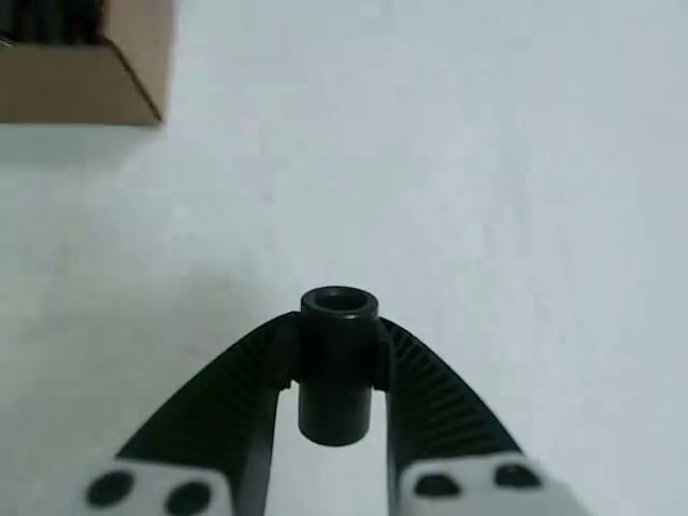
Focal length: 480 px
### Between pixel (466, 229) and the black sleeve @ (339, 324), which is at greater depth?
Pixel (466, 229).

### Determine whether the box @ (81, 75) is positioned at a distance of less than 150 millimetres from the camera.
Nope.

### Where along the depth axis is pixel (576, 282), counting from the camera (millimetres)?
211 millimetres.

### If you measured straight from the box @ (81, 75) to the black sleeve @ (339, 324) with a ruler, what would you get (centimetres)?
16.4 centimetres.

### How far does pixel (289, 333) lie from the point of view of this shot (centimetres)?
12.2 centimetres.

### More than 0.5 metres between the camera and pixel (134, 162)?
Nope.

